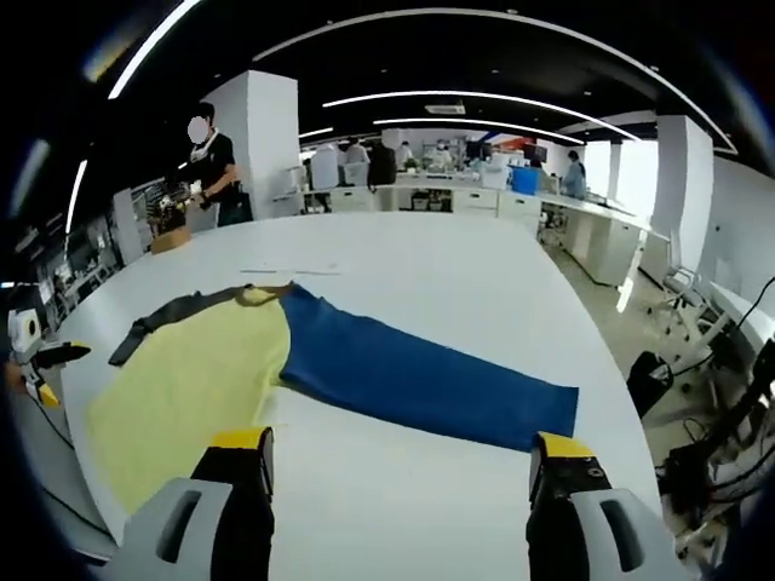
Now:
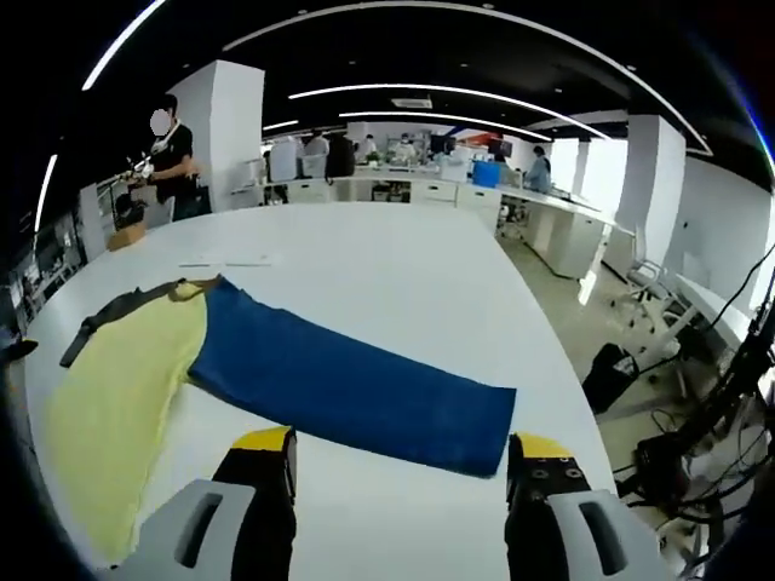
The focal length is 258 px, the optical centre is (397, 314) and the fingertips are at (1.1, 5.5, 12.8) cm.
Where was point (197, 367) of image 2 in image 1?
[290, 371]
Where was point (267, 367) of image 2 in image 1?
[361, 370]
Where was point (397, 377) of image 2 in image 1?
[479, 377]
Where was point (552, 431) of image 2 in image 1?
[598, 430]
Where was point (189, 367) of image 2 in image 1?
[280, 371]
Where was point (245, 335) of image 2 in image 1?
[333, 341]
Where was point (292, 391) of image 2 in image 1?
[390, 392]
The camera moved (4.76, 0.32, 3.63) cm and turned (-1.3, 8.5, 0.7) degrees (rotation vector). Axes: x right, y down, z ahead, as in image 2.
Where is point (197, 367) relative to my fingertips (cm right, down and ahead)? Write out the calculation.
Match in image 1: (290, 371)
Lens distortion: too large to triangulate
Depth ≈ 19.5 cm
Right of the camera ≈ -19.8 cm
Down from the camera ≈ 5.3 cm
Offset = (right, down, depth) - fingertips = (-19.8, 5.3, 19.5) - (1.1, 5.5, 12.8) = (-20.9, -0.2, 6.7) cm
Would the fingertips close on that exact spot? no
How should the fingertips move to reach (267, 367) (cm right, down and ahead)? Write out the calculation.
Match in image 1: (361, 370)
Lens distortion: too large to triangulate
Depth ≈ 21.3 cm
Right of the camera ≈ -12.1 cm
Down from the camera ≈ 4.9 cm
Offset = (right, down, depth) - fingertips = (-12.1, 4.9, 21.3) - (1.1, 5.5, 12.8) = (-13.2, -0.6, 8.5) cm
Would the fingertips close on that exact spot? no
